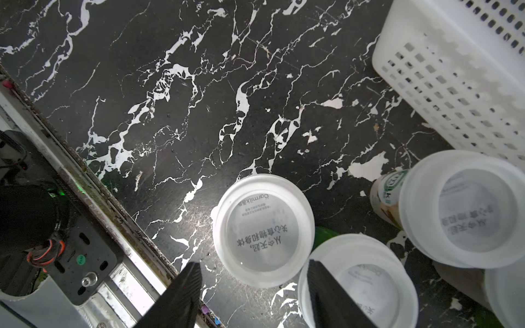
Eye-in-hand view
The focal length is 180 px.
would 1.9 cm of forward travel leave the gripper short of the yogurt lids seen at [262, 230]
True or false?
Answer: True
